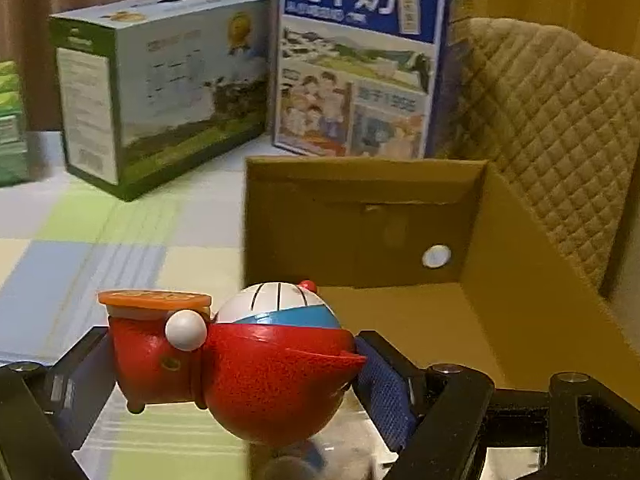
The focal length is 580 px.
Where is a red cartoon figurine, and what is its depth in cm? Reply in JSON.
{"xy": [272, 363], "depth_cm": 12.0}
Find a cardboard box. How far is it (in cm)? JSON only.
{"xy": [161, 80], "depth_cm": 62.4}
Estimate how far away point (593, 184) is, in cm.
76.1
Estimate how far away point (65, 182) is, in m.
0.684
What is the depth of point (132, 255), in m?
0.560
